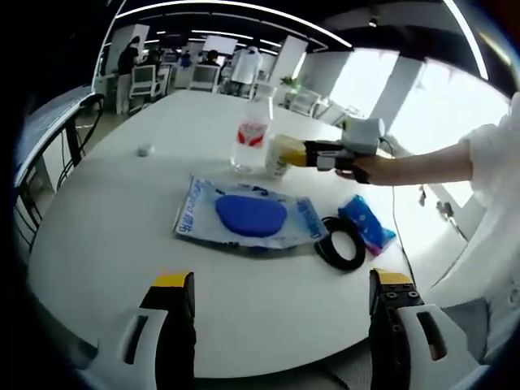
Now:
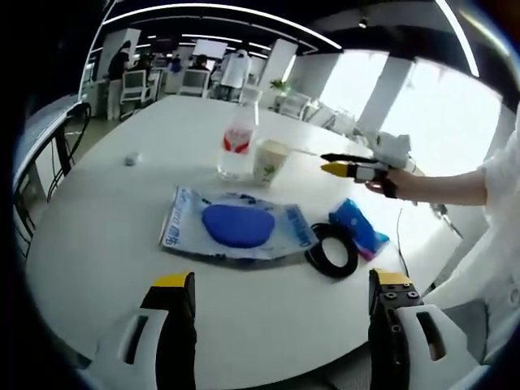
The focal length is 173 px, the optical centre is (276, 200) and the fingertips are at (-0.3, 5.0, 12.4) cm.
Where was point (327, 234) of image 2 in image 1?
[336, 228]
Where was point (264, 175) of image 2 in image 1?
[276, 168]
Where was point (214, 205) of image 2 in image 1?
[227, 196]
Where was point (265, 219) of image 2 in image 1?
[277, 210]
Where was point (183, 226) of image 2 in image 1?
[197, 214]
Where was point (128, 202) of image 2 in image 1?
[141, 191]
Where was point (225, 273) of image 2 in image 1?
[237, 261]
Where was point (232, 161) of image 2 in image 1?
[246, 154]
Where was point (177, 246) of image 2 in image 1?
[191, 233]
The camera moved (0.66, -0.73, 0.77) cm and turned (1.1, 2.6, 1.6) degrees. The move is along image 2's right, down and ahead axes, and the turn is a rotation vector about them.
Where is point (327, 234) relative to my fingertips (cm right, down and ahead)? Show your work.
In image 1: (336, 228)
Lens distortion: small
Without the rotation = (336, 228) rotated by (-1.1, -2.6, -1.6) degrees = (328, 229)
Disparity in y = 229 - 234 = -5 px, too small to triangulate
Estimated depth ≈ 29.8 cm
Right of the camera ≈ 9.3 cm
Down from the camera ≈ 6.2 cm
From the fingertips = (right, down, depth) - fingertips = (9.3, 6.2, 29.8) - (-0.3, 5.0, 12.4) = (9.6, 1.2, 17.4) cm
Would the fingertips close on that exact spot? no
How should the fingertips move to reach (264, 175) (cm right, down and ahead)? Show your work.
In image 1: (276, 168)
Lens distortion: small
Without the rotation = (276, 168) rotated by (-1.1, -2.6, -1.6) degrees = (267, 172)
Disparity in x = 267 - 264 = 3 px, too small to triangulate
Estimated depth ≈ 32.9 cm
Right of the camera = (x - centre x) × depth / focal length = (264 - 276) × 32.9 / 173 = -2.3 cm
Down from the camera = (y - centre y) × depth / focal length = (175 - 200) × 32.9 / 173 = -4.8 cm
From the fingertips = (right, down, depth) - fingertips = (-2.3, -4.8, 32.9) - (-0.3, 5.0, 12.4) = (-2.0, -9.8, 20.5) cm
Would the fingertips close on that exact spot? no
